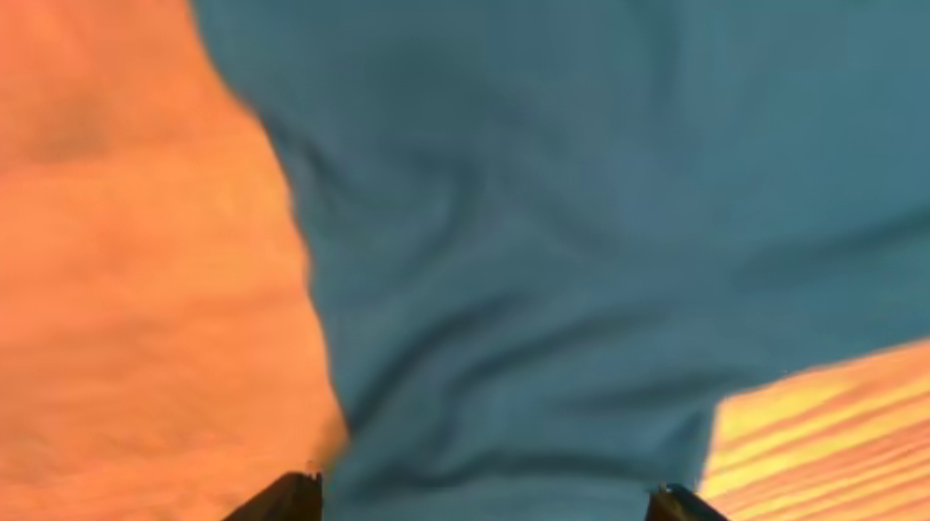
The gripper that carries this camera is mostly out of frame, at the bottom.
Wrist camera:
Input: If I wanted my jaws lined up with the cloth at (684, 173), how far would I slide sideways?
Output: 8.6 centimetres to the right
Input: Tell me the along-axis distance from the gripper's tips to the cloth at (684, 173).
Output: 19.3 centimetres
